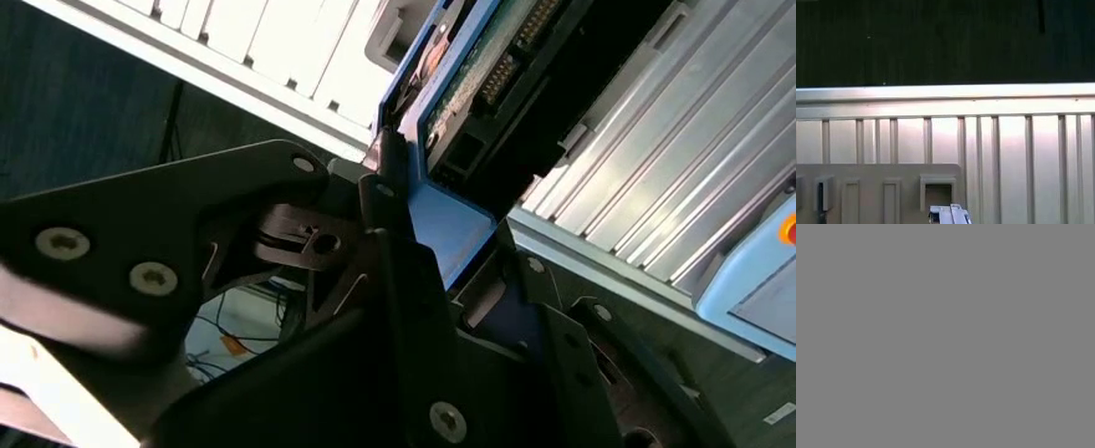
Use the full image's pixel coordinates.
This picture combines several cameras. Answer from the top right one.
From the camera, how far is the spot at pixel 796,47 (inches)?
49.3 in
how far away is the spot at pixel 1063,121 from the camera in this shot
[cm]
45.1 cm
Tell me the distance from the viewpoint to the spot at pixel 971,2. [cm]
129.2 cm
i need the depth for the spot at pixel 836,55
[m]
1.256 m
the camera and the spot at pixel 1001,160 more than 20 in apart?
no
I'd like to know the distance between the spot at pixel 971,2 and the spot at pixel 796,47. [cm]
60.7 cm
